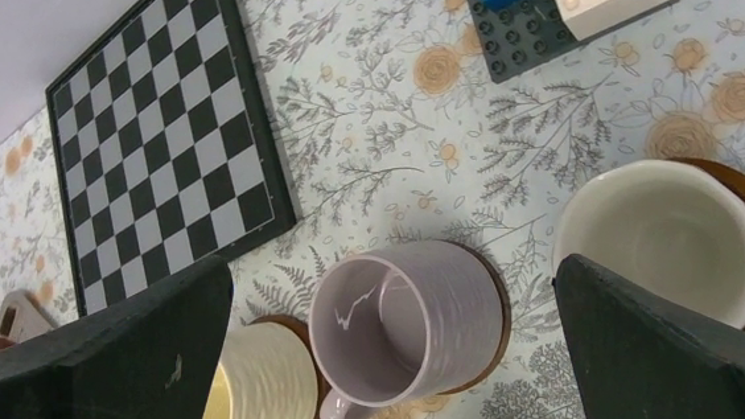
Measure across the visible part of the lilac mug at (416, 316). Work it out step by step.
Actual size ≈ 12.3 cm
Edges: (315, 355), (495, 287)
Apparent size = √((495 − 315)² + (355 − 287)²) = 192 px
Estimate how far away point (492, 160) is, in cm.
41.0
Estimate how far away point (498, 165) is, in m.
0.41
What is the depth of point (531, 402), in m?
0.38
